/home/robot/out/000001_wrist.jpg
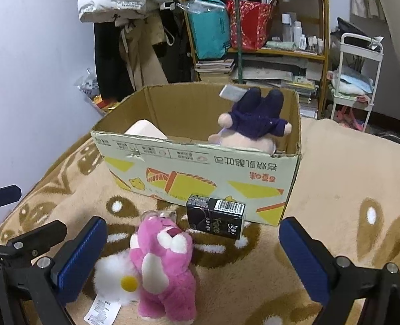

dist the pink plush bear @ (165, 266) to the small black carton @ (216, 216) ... 7.5 cm
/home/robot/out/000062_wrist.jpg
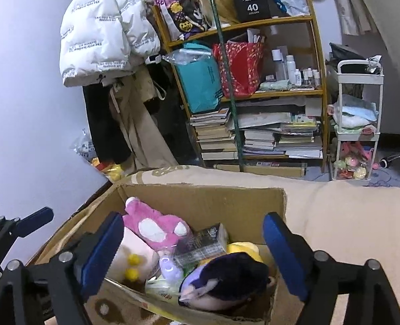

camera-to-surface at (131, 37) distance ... 72.2 cm
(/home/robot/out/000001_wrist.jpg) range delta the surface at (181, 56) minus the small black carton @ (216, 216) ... 84.9 cm
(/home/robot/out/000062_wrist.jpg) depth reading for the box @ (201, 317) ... 12.8 cm
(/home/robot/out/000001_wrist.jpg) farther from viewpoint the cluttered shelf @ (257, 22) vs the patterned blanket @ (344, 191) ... the cluttered shelf
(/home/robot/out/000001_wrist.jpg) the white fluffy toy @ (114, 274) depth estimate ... 17.6 cm
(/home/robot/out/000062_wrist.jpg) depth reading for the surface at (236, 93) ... 87.2 cm
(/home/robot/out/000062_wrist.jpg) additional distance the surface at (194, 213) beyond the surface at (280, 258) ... 19.0 cm
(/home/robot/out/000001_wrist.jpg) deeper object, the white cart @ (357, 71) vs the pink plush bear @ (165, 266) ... the white cart
